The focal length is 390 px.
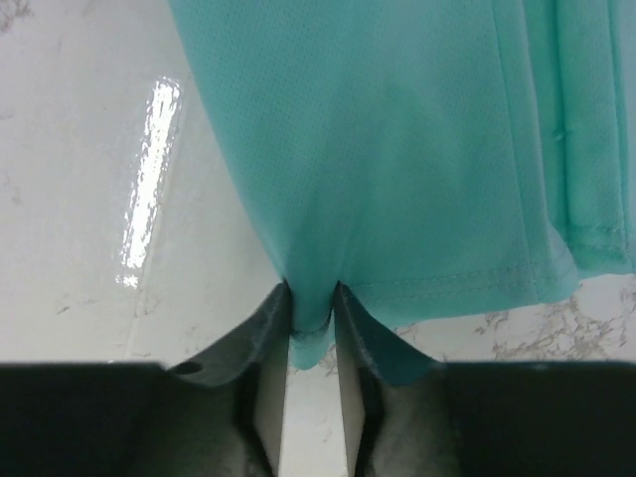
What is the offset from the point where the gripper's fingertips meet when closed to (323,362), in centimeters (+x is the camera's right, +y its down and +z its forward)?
(0.5, 3.1, 1.6)

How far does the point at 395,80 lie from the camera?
12.6 centimetres

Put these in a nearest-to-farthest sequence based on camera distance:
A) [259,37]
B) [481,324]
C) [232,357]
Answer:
[232,357] → [259,37] → [481,324]

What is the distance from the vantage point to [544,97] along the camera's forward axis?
0.13 meters

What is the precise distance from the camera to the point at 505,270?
0.14 metres

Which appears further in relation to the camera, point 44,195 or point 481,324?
point 481,324

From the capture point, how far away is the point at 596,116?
0.13 metres

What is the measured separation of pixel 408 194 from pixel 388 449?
9.3cm

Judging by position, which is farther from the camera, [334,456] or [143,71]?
[334,456]

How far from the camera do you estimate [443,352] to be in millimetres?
167

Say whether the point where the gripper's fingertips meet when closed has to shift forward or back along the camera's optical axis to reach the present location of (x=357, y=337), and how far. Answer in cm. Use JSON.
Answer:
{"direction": "back", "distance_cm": 5.6}

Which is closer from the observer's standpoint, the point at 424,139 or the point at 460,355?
the point at 424,139

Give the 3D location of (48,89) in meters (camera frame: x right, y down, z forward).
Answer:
(-0.089, -0.050, 0.128)

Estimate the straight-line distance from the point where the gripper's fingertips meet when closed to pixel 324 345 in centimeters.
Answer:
2.2

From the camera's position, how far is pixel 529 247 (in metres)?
0.14

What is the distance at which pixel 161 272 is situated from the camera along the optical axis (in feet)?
0.49

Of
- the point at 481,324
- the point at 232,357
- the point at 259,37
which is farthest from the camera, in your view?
the point at 481,324

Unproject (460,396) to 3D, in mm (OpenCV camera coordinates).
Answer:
(12, 13, 33)

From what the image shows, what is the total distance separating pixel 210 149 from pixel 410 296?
9.0cm

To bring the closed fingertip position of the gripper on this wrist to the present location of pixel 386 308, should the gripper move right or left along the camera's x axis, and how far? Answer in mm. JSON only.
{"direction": "right", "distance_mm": 28}

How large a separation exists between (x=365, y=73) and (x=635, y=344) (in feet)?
0.55

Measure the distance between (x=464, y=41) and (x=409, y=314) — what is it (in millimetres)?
96

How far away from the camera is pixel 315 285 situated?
5.50 inches

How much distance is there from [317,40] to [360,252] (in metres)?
0.07

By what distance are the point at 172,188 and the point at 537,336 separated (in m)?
0.16

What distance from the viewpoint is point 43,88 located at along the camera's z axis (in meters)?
0.13

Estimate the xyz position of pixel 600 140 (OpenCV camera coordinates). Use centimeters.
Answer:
(9.5, -3.3, 12.8)
